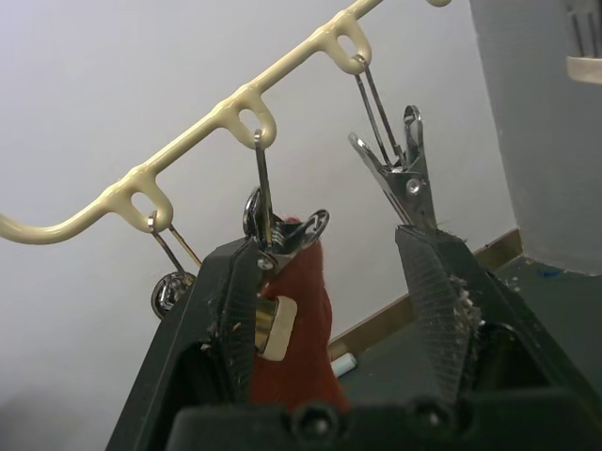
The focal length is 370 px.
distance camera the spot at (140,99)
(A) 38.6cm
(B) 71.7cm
B

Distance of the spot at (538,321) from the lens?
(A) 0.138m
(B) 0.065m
B

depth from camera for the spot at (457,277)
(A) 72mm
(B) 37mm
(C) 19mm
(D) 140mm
A

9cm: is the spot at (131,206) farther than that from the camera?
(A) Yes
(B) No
A

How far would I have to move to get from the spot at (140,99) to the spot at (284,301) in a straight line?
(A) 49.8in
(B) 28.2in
B

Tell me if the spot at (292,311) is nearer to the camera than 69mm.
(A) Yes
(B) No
B

